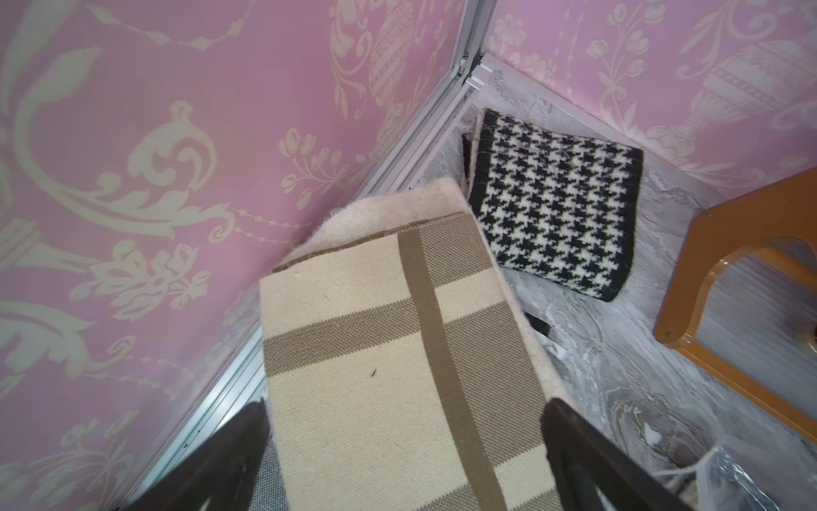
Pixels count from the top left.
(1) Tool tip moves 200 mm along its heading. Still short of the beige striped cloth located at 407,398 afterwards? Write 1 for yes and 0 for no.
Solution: 0
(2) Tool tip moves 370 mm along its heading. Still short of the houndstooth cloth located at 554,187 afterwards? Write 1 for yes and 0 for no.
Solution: 0
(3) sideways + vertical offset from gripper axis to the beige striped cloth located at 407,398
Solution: In the gripper's own frame, pointing the fingers straight at the beige striped cloth located at 407,398 calls for a shift of 1 mm to the right and 127 mm down.
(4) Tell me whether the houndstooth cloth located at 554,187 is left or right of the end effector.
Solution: To reach the houndstooth cloth located at 554,187, the hand has to go right.
